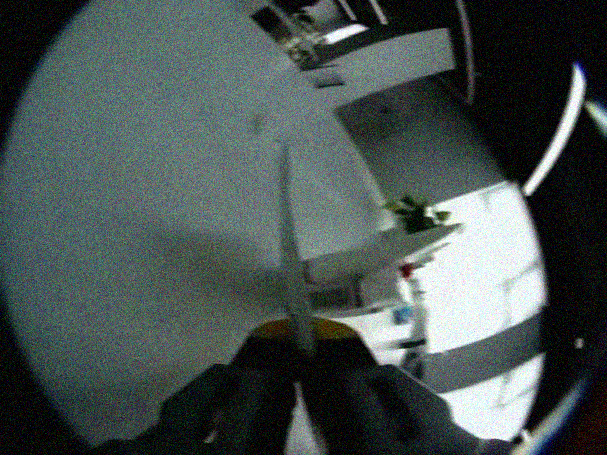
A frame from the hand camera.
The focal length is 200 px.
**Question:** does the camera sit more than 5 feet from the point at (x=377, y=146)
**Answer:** yes

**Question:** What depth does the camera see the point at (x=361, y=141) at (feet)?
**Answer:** 9.1 feet

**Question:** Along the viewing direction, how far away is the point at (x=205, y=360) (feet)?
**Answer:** 0.4 feet

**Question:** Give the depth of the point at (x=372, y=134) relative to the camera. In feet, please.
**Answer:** 8.9 feet

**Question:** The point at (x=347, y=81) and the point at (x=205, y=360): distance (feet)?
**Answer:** 9.2 feet

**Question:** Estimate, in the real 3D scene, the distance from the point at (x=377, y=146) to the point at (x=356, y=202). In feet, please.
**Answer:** 8.0 feet

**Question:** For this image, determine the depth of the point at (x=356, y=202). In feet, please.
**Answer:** 2.1 feet

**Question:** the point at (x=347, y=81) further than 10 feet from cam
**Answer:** no

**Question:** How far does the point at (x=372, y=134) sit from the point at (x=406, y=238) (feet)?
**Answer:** 10.0 feet

